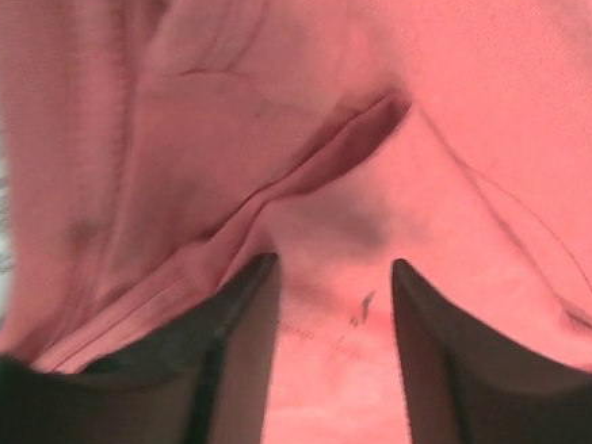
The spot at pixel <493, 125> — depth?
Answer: approximately 0.152 m
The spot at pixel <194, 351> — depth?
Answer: approximately 0.083 m
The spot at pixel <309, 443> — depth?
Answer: approximately 0.208 m
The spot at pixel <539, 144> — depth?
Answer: approximately 0.160 m
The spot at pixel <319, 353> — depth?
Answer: approximately 0.175 m
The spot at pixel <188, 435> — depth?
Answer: approximately 0.066 m
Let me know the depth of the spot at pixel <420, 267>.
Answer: approximately 0.163 m
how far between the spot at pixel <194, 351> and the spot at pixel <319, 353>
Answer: approximately 0.097 m
